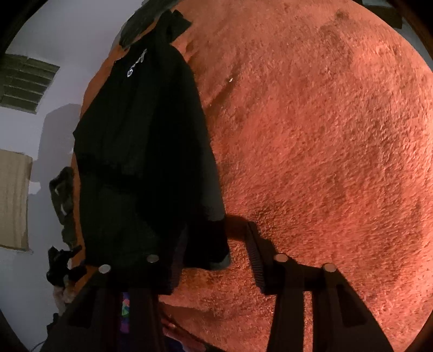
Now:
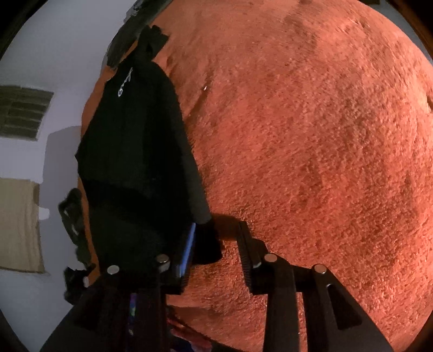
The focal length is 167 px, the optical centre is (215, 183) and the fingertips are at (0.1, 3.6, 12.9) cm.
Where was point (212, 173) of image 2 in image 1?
[233, 171]
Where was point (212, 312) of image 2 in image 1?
[210, 315]
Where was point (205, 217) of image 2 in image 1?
[218, 215]
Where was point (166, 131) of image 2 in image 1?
[182, 119]
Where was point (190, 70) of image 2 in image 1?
[214, 60]
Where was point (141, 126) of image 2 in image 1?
[152, 110]
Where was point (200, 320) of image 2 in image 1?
[195, 322]
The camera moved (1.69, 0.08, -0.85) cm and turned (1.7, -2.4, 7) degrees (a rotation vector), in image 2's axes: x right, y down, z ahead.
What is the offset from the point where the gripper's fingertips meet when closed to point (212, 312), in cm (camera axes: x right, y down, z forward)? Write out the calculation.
In image 1: (210, 315)
Lens distortion: too large to triangulate
Estimated depth: about 11.4 cm
Right of the camera: about -0.3 cm
Down from the camera: about 11.3 cm
Offset = (right, down, depth) - fingertips = (-0.3, 11.3, 11.4) - (0.1, 3.6, 12.9) = (-0.4, 7.7, -1.5) cm
Between the fingers? no
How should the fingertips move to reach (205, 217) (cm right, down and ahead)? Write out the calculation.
In image 1: (218, 215)
Lens distortion: small
Corrected for the turn = (218, 215) rotated by (-1.7, 2.4, -7) degrees = (229, 219)
Shift in x = 229 - 205 = 24 px
Pixels from centre = 229 - 215 = 14 px
Depth = (focal length * move right - pixels from centre * move ahead) / shift = (167 * 1.69 - 14 * (-0.85)) / 24 = (282.23 - (-11.9)) / 24 = 294.13 / 24 = 12.3 cm
Right of the camera = (x - centre x) * depth / focal length = (205 - 215) * 12.3 / 167 = -0.7 cm
Down from the camera = (y - centre y) * depth / focal length = (217 - 183) * 12.3 / 167 = 2.5 cm
Offset = (right, down, depth) - fingertips = (-0.7, 2.5, 12.3) - (0.1, 3.6, 12.9) = (-0.8, -1.1, -0.6) cm
Between the fingers? maybe
